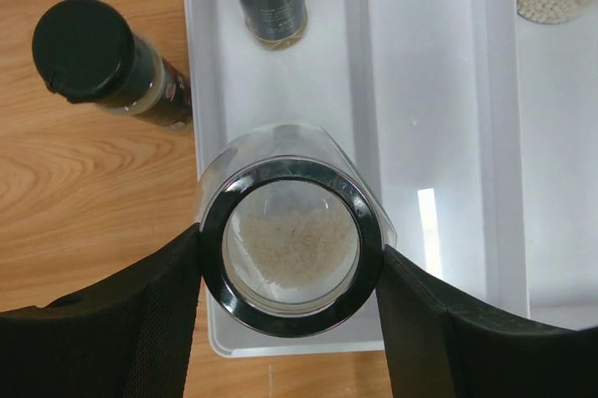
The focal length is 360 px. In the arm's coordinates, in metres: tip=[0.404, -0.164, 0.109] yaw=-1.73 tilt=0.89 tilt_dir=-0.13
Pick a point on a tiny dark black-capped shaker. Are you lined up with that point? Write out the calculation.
Tiny dark black-capped shaker: at (102, 66)
Where the gripper would land if lowered straight down: (299, 247)
Gap right in the picture ≈ -0.077 m
Gap up in the picture ≈ 0.071 m
Picture right, in the arm's axes = (cos(yaw), sin(yaw)) = (cos(-1.73), sin(-1.73)) = (-0.159, -0.987)
Picture up, in the arm's axes = (-sin(yaw), cos(yaw)) = (0.987, -0.159)
Move = gap right · picture right + gap up · picture up = -0.077 · (-0.159, -0.987) + 0.071 · (0.987, -0.159) = (0.082, 0.065) m
Target = tip + move = (0.404, -0.164) + (0.082, 0.065) = (0.486, -0.099) m
Distance to move = √(0.082² + 0.065²) = 0.105 m
Lined up (within 0.02 m)? 0.105 ≥ 0.02, so no
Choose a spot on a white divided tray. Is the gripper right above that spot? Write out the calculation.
White divided tray: at (479, 105)
Where the gripper would land if lowered straight down: (299, 247)
Gap right in the picture ≈ 0.111 m
Gap up in the picture ≈ 0.085 m
Picture right, in the arm's axes = (cos(yaw), sin(yaw)) = (cos(-1.73), sin(-1.73)) = (-0.159, -0.987)
Picture up, in the arm's axes = (-sin(yaw), cos(yaw)) = (0.987, -0.159)
Move = gap right · picture right + gap up · picture up = 0.111 · (-0.159, -0.987) + 0.085 · (0.987, -0.159) = (0.066, -0.123) m
Target = tip + move = (0.404, -0.164) + (0.066, -0.123) = (0.470, -0.287) m
Distance to move = √(0.066² + (-0.123)²) = 0.140 m
Lined up (within 0.02 m)? 0.140 ≥ 0.02, so no
